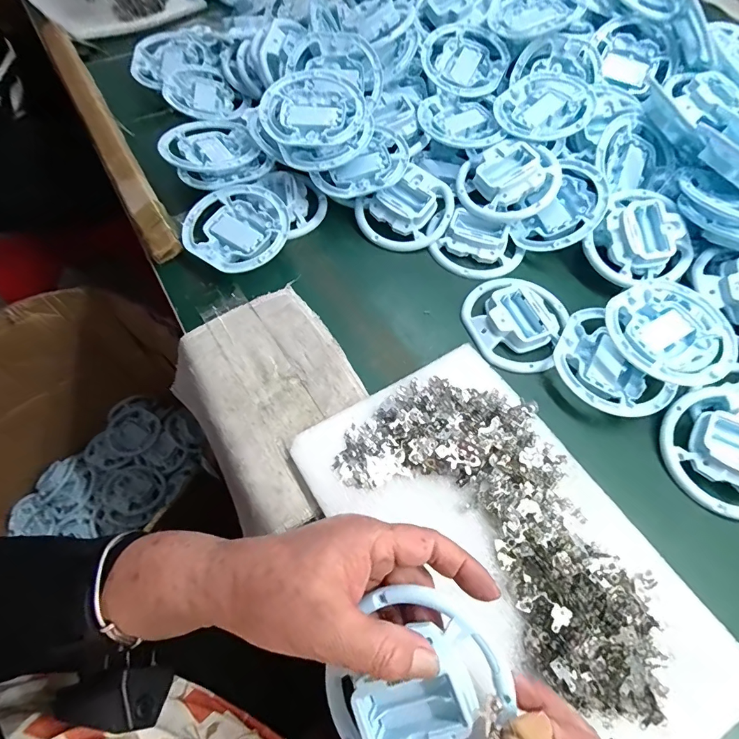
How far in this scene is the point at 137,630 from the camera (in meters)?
0.247

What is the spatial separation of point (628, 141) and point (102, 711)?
65.0cm

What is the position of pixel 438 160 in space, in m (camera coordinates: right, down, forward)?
(0.083, -0.252, 0.509)

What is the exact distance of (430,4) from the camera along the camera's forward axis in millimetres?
548

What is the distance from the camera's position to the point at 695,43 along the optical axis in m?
0.494

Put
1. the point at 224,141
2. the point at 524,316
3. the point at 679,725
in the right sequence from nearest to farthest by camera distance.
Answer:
the point at 679,725
the point at 524,316
the point at 224,141

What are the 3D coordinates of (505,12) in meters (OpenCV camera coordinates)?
(0.170, -0.446, 0.528)

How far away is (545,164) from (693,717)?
1.551 ft

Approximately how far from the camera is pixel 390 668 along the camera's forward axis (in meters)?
0.200

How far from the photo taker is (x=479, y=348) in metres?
0.392

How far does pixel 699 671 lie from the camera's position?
0.898ft

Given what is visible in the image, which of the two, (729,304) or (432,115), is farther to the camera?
(432,115)

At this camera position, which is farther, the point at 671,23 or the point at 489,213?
the point at 671,23

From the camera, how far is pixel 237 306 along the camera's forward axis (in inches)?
16.26

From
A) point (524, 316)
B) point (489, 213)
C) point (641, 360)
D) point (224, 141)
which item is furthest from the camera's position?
point (224, 141)

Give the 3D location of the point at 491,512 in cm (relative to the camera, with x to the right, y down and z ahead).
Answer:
(9.0, 10.5, 31.2)

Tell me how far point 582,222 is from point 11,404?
3.035 feet

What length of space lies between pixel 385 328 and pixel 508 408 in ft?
0.442

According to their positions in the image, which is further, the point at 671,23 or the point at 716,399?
the point at 671,23

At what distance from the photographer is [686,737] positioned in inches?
10.21

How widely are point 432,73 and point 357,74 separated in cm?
9.8

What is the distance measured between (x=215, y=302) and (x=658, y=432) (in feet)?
1.380

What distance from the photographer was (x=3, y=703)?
1.059 ft
